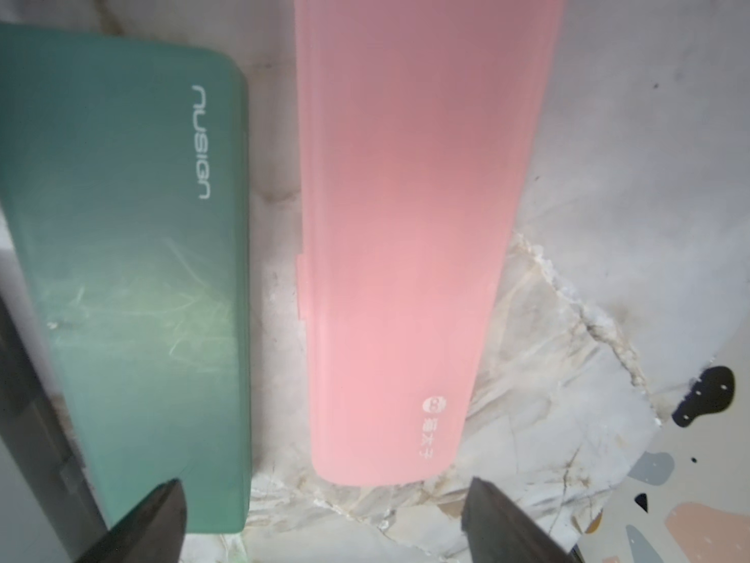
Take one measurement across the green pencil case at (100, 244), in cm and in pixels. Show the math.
Physical size ≈ 18.9 cm
Edge pixels: (98, 36), (104, 517)
Size in pixels = √((104 - 98)² + (517 - 36)²) = 481 px
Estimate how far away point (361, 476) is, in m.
0.175
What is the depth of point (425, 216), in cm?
11.5
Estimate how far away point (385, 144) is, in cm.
10.6
